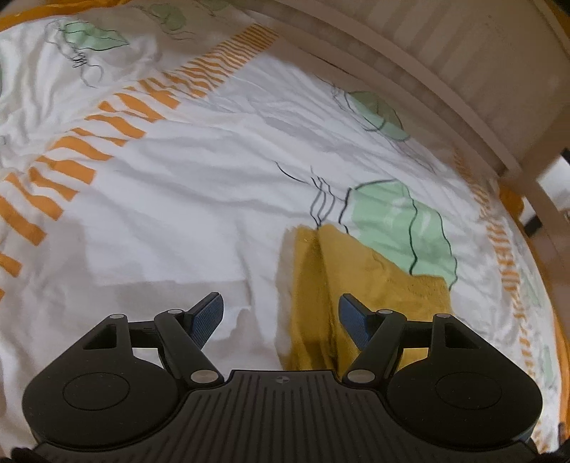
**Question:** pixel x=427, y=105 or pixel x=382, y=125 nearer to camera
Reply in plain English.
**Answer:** Between pixel x=427, y=105 and pixel x=382, y=125, the lens is nearest to pixel x=382, y=125.

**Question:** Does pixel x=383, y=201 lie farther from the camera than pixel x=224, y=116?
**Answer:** Yes.

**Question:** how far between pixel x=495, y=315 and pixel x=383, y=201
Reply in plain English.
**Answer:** Pixel x=383, y=201 lies at a distance from pixel x=495, y=315 of about 32.0 centimeters.

